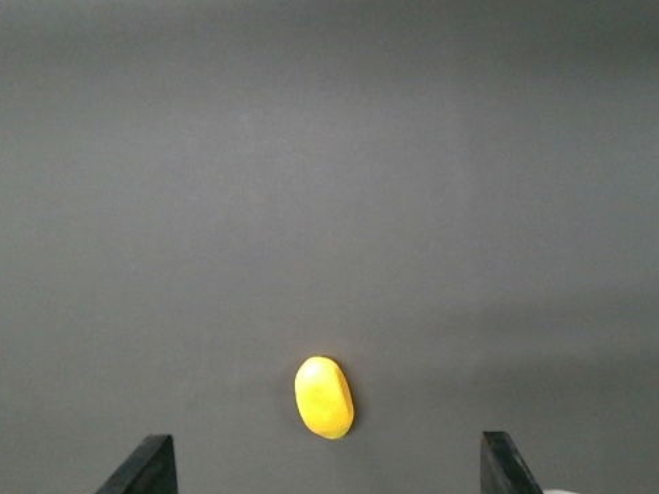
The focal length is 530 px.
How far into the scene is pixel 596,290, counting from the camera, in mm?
498 mm
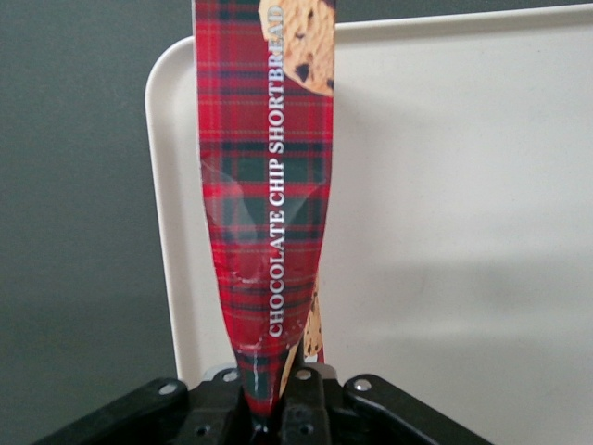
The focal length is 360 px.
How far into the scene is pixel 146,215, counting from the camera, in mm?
208 mm
